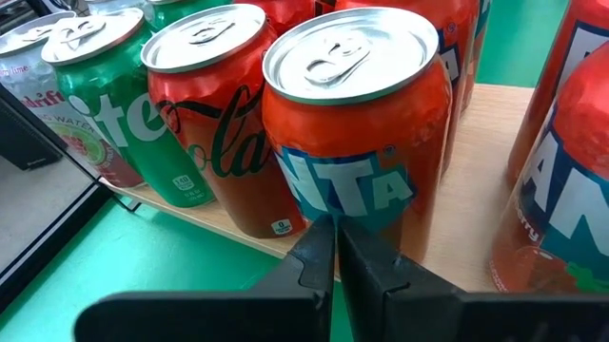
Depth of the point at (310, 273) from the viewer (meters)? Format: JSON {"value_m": 0.064}
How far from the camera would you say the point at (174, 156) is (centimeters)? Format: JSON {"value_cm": 18.8}
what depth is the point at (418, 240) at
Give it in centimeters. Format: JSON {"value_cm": 13.4}
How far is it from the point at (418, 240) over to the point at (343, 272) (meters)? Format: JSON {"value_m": 0.057}
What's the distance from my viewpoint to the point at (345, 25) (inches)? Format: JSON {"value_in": 4.1}
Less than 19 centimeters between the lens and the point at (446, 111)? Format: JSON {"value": true}
